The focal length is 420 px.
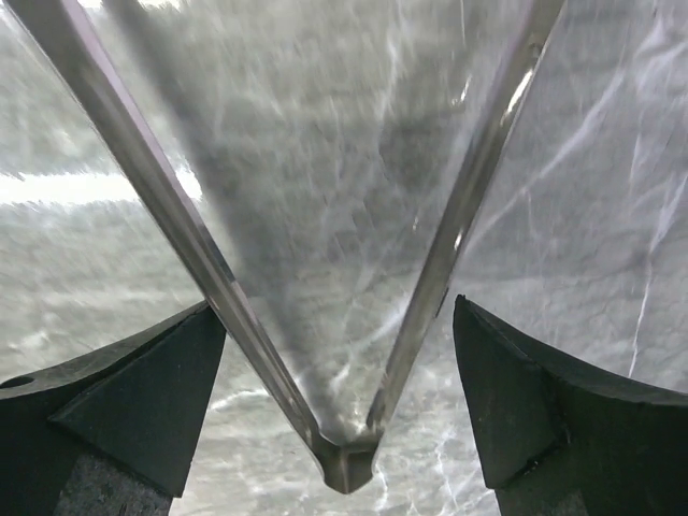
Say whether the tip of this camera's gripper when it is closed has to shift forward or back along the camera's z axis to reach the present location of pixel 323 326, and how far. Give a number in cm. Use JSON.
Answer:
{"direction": "forward", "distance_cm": 2.0}

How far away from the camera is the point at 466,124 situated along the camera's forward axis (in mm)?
130

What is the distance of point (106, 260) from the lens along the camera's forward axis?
0.148 m

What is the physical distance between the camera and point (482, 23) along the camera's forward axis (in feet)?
0.379

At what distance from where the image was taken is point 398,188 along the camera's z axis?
140 mm

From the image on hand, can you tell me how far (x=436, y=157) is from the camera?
13.5 centimetres

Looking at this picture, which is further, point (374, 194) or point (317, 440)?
point (317, 440)

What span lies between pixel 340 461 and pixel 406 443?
3.5 centimetres

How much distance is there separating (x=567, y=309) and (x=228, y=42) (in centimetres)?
15.7

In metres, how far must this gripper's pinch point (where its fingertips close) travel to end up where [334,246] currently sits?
0.022

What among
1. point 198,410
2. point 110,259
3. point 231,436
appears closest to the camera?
point 198,410

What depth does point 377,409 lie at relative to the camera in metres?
0.198

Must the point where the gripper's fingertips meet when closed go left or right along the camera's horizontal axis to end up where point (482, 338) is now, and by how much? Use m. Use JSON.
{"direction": "right", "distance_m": 0.041}

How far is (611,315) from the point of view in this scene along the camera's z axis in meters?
0.176

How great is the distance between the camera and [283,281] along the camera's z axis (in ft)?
0.515

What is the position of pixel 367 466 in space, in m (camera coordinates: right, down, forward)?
(0.008, 0.110, 0.219)

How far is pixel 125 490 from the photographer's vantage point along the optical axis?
8.7 cm

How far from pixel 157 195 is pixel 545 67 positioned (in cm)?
12.5

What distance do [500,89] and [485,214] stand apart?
0.136 feet

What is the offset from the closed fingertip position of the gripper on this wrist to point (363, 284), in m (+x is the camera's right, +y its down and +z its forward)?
(0.010, -0.008, 0.011)

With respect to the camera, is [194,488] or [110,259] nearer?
[110,259]

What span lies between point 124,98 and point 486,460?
0.143 meters

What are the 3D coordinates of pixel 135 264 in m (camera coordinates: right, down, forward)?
(-0.077, 0.003, 0.149)

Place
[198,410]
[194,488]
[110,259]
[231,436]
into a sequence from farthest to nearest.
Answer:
[194,488]
[231,436]
[110,259]
[198,410]

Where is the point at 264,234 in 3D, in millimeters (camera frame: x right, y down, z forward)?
(-30, -7, 146)

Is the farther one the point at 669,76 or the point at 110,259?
the point at 110,259

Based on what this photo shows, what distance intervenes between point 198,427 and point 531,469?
3.64 inches
